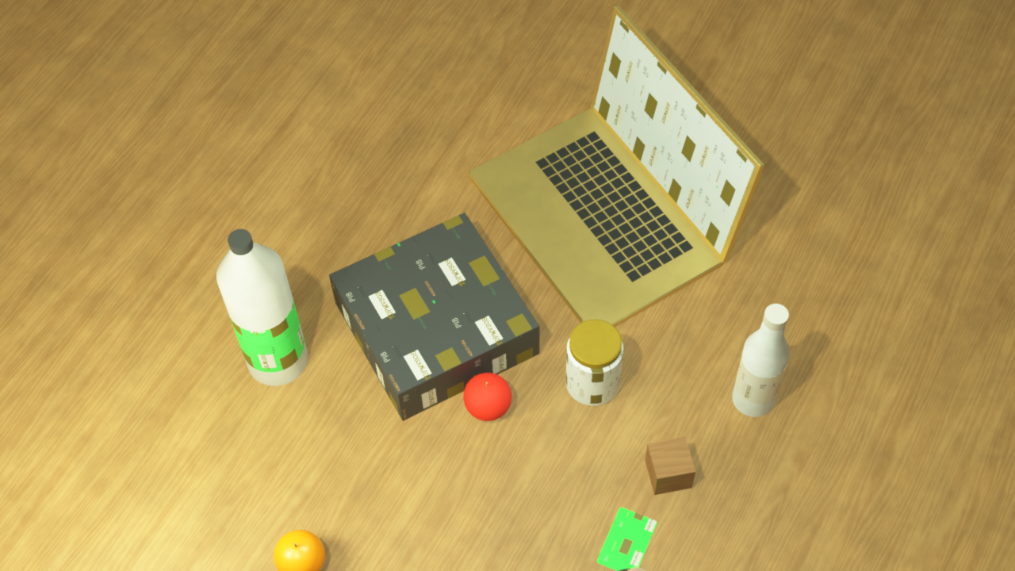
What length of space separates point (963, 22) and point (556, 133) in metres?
0.720

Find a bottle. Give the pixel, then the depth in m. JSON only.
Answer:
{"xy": [262, 310], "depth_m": 1.870}

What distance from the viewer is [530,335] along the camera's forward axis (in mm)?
2001

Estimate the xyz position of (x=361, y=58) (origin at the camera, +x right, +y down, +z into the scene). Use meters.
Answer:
(-0.240, -0.375, 2.364)

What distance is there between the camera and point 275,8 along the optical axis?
242.7 centimetres

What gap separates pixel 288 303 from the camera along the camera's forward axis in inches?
75.23

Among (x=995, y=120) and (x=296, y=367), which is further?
(x=995, y=120)

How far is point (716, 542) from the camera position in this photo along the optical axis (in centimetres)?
190.4

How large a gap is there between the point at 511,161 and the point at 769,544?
0.717 metres

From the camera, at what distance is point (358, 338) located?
2.055m

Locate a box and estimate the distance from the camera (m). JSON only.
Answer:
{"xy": [434, 315], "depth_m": 2.005}

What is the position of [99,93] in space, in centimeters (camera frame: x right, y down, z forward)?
(-66.5, -31.2, 233.4)

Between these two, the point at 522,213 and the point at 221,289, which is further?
the point at 522,213

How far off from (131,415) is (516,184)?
2.196 feet

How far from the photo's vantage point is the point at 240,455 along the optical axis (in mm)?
1985

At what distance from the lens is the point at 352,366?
2.056 meters

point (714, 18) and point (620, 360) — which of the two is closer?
point (620, 360)

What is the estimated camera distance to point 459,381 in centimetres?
200.0

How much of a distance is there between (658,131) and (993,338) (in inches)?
22.47
